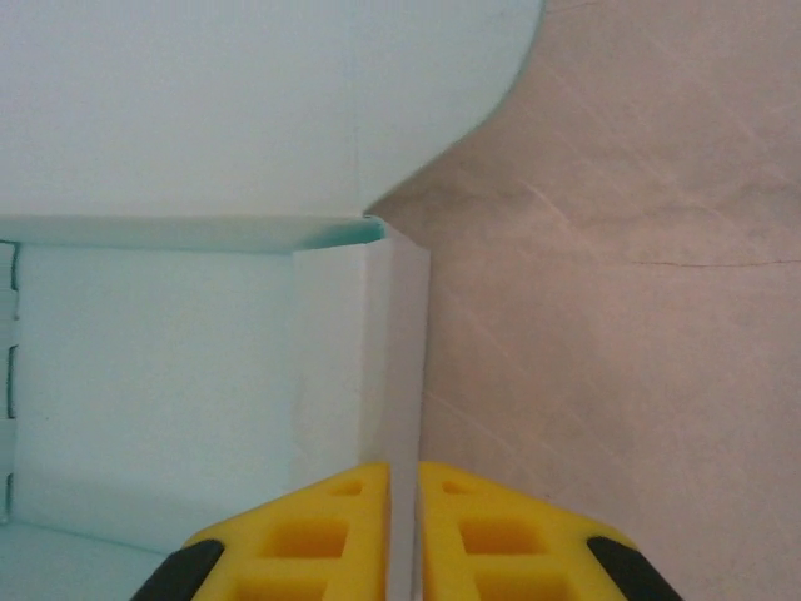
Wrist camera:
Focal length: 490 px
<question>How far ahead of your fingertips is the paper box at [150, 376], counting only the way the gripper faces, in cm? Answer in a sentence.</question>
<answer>Projected onto the approach axis, the distance from the fingertips to the paper box at [150, 376] comes to 6.2 centimetres.</answer>
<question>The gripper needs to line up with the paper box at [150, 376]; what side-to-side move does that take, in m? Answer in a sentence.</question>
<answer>Measured sideways from the fingers, the position of the paper box at [150, 376] is 0.080 metres to the left.</answer>
